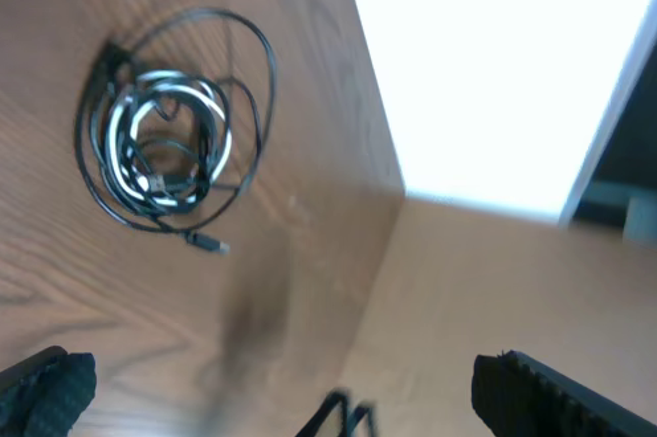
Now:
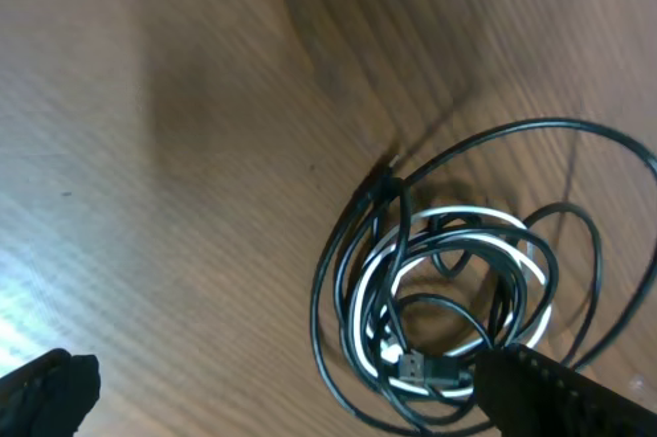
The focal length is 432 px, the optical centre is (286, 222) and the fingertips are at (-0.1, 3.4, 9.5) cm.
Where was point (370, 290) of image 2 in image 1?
[119, 132]
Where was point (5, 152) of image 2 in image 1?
out of view
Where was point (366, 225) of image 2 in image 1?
[105, 90]
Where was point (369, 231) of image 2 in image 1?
[109, 93]
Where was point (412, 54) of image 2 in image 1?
out of view
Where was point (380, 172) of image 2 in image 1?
[109, 49]
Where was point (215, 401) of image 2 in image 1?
[14, 239]
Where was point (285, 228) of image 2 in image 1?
[45, 91]
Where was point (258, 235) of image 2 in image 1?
[25, 97]
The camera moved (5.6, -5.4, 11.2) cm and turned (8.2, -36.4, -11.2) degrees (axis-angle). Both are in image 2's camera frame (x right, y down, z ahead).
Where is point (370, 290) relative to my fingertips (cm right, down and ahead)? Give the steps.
In image 1: (119, 132)
Lens distortion: small
Without the rotation = (119, 132) rotated by (-8.2, 36.4, 11.2) degrees = (417, 196)
Shift in y = 196 - 290 = -94 px
Pixels from centre = 196 - 222 = -26 px
Depth = (focal length × move down - pixels from centre × move ahead) / shift = (432 × (-5.4) - (-26) × 11.2) / (-94) = (-2332.8 - (-291.2)) / (-94) = -2041.6 / (-94) = 21.7 cm
Right of the camera = (x - centre x) × depth / focal length = (370 - 286) × 21.7 / 432 = 4.2 cm
Down from the camera = (y - centre y) × depth / focal length = (290 - 222) × 21.7 / 432 = 3.4 cm
From the fingertips = (right, down, depth) - fingertips = (4.2, 3.4, 21.7) - (-0.1, 3.4, 9.5) = (4.3, 0.0, 12.2) cm
Is that point where the fingertips would close? no
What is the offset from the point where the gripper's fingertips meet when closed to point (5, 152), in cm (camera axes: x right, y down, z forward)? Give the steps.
In image 1: out of view, so can't triangulate
Depth ≈ 16.3 cm
Right of the camera = (x - centre x) × depth / focal length = (5 - 286) × 16.3 / 432 = -10.6 cm
Down from the camera = (y - centre y) × depth / focal length = (152 - 222) × 16.3 / 432 = -2.6 cm
From the fingertips = (right, down, depth) - fingertips = (-10.6, -2.6, 16.3) - (-0.1, 3.4, 9.5) = (-10.5, -6.0, 6.8) cm
Is that point where the fingertips would close? no
